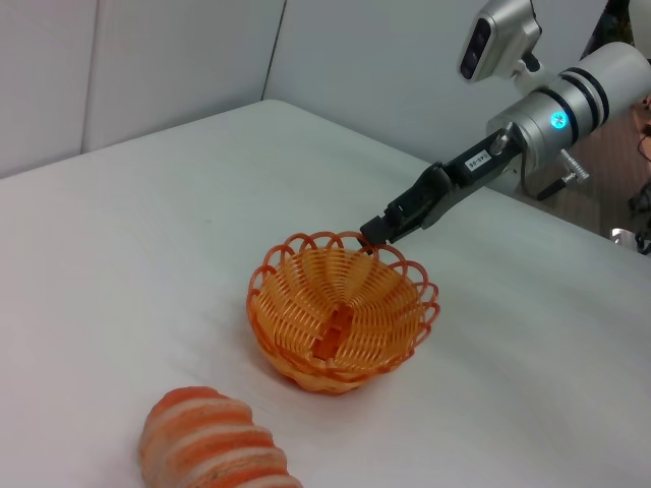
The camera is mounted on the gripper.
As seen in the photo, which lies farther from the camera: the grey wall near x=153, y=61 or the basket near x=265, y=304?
grey wall
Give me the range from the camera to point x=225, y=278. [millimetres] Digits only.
482
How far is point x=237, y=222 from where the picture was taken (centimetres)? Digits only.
56.4
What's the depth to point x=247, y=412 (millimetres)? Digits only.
319
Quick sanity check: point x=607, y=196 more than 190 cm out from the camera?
yep
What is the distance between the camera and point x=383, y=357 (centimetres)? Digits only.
41.7
